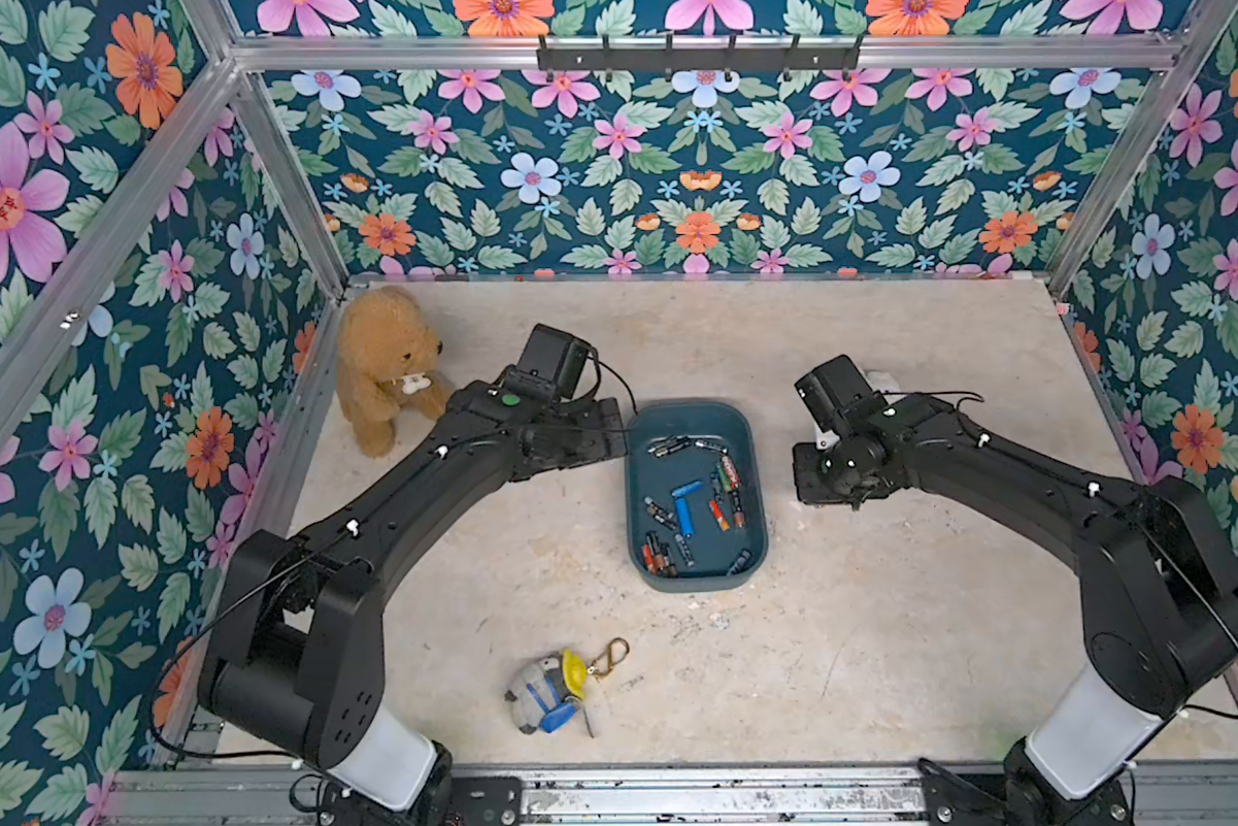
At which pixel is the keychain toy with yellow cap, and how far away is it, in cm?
(546, 695), 78.7 cm
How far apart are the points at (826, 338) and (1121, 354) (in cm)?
42.7
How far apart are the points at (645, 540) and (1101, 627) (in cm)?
53.8
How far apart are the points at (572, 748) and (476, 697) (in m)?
0.12
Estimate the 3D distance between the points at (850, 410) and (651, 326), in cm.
48.8
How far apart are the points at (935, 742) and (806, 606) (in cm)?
18.8
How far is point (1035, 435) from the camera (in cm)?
104.7
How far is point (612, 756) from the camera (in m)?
0.80
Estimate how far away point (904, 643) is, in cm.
87.1
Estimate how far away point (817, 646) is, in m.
0.87
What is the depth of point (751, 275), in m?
1.26
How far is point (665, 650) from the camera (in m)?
0.87
